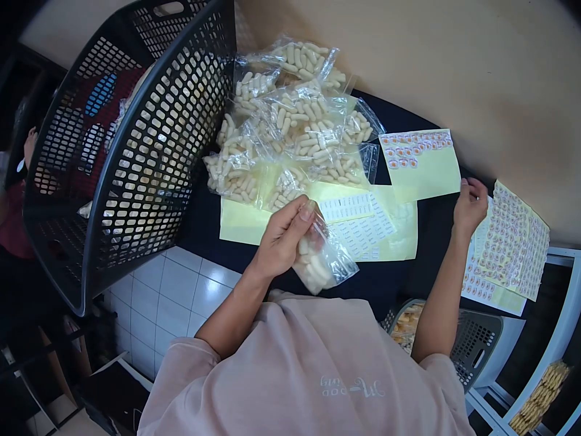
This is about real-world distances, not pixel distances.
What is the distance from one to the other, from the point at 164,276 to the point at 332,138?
1605mm

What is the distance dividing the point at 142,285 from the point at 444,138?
2.091 metres

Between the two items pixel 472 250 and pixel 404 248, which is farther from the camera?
pixel 472 250

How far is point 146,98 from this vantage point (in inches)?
7.61

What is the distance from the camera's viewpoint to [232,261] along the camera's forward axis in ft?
1.602

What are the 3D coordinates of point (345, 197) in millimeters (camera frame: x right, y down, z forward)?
(115, -44, 463)

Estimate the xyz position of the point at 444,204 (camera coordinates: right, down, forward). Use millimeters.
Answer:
(412, -40, 497)

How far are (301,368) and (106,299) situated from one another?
7.948 feet

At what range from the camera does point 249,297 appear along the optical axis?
0.996ft

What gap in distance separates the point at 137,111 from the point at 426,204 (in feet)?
1.882

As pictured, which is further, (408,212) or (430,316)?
(408,212)

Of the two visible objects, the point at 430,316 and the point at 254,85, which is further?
the point at 254,85

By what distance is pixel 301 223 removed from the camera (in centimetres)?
25.7

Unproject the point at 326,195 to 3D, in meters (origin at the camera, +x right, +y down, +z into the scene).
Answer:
(0.075, -0.049, 0.466)

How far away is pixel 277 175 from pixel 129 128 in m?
0.313

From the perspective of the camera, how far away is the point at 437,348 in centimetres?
28.2

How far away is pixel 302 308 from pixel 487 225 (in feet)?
2.042

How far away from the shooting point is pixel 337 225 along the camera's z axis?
0.462 metres

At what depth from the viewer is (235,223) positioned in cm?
48.8

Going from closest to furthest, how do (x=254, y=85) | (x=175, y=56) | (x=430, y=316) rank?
(x=175, y=56)
(x=430, y=316)
(x=254, y=85)

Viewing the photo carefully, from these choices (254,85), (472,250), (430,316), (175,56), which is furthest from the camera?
(472,250)

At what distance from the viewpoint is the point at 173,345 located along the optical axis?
0.925 ft

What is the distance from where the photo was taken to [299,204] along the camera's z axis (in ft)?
0.860
